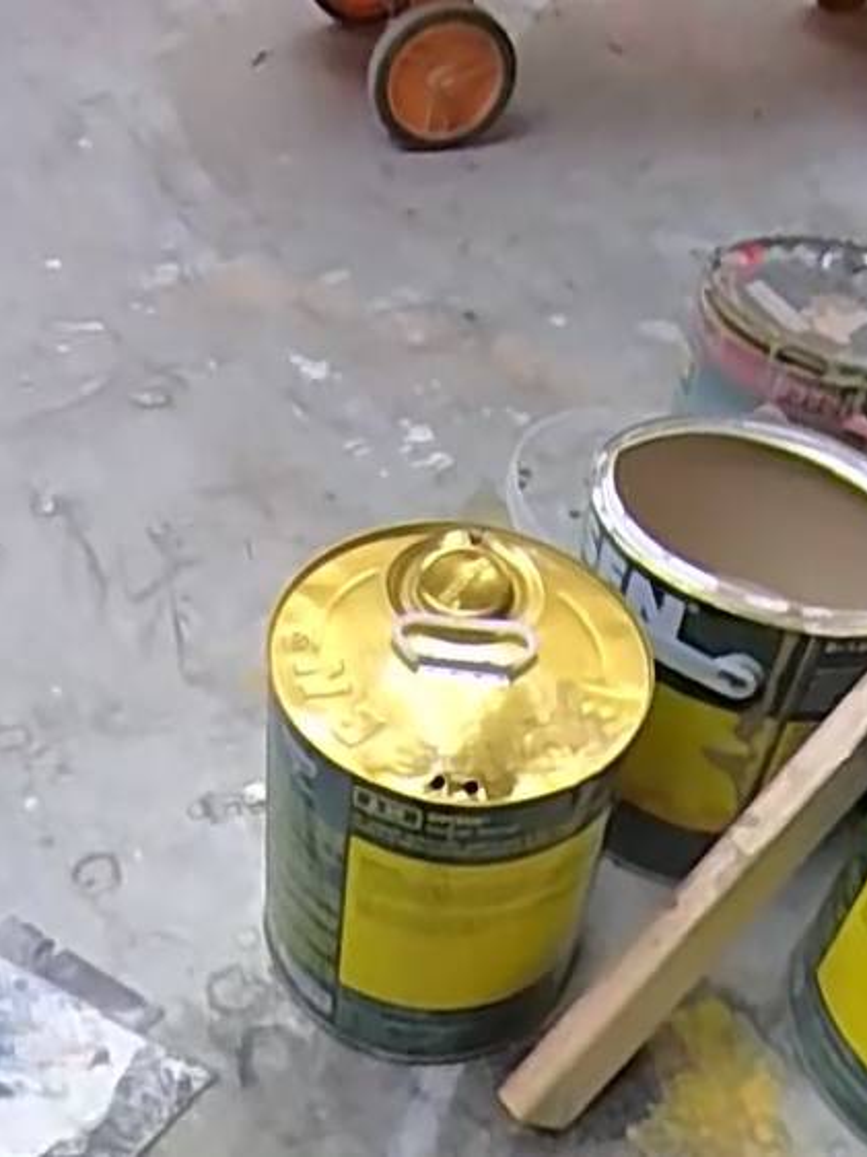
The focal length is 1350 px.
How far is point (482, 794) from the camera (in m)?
0.566
